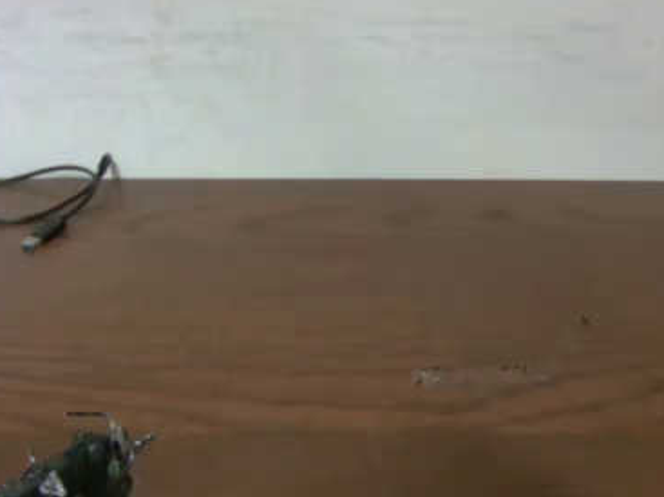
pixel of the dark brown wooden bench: (465,293)
